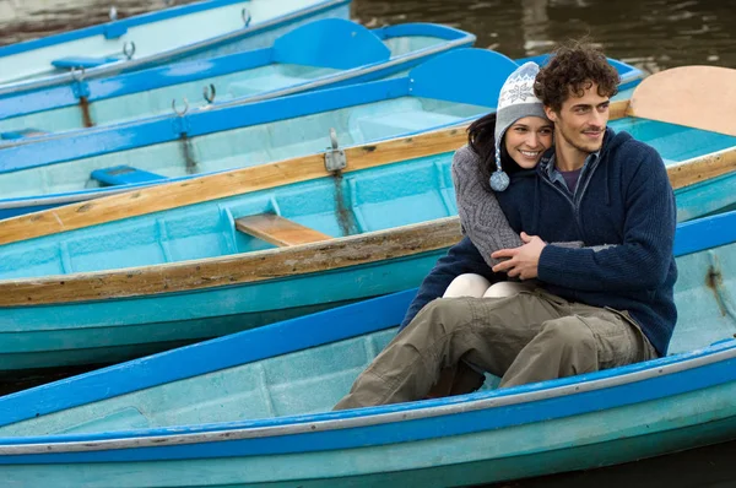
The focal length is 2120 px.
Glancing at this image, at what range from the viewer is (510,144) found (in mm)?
7785

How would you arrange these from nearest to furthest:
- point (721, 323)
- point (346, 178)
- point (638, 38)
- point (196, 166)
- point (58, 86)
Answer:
point (721, 323)
point (346, 178)
point (196, 166)
point (58, 86)
point (638, 38)

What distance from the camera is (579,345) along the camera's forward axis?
24.2ft

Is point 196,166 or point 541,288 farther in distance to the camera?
point 196,166

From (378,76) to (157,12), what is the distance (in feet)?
15.6

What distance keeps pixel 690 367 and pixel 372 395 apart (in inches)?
46.7

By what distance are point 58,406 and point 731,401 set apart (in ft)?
8.59

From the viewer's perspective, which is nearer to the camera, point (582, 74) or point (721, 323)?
point (582, 74)

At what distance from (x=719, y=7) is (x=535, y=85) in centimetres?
2019

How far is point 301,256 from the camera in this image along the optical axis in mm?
10499

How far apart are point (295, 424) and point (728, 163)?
16.7ft

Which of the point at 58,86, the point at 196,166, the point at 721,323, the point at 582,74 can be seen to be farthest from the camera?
the point at 58,86

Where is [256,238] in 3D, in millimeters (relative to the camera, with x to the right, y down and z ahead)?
(-616, -31, 11748)

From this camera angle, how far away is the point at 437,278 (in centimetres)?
835

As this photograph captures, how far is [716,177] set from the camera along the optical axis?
11.8 m

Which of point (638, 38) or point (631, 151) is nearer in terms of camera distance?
point (631, 151)

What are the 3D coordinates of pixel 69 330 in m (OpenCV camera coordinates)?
(-1.48, 0.43, 10.52)

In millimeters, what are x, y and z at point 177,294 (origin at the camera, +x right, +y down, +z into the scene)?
(-947, 253, 10522)

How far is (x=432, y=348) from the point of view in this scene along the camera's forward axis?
7594 millimetres

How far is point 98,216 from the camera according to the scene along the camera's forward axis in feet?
37.0

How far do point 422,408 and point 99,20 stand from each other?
88.0 ft

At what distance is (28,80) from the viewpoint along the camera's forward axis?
1934cm

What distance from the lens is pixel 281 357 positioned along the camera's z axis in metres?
8.93
